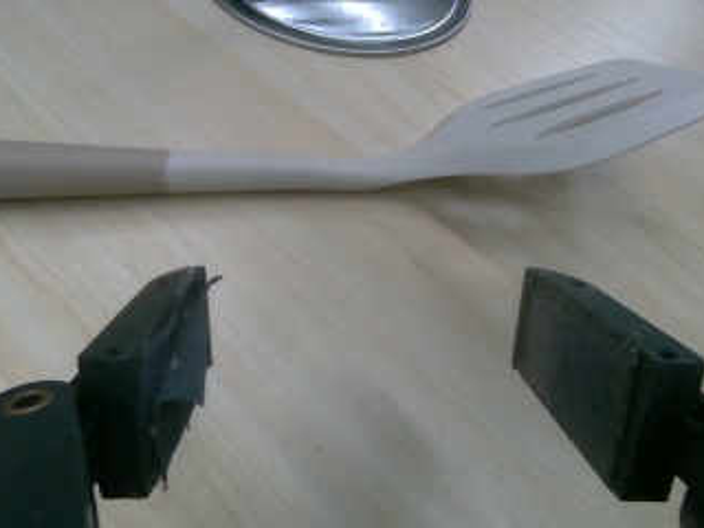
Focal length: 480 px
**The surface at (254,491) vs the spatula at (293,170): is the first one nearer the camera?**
Yes

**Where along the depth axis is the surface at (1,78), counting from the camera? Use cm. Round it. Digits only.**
17

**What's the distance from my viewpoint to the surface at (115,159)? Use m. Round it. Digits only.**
0.15

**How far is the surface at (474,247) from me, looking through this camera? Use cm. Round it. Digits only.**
18

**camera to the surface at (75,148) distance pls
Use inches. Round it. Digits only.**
6

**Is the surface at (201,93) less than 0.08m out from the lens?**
No

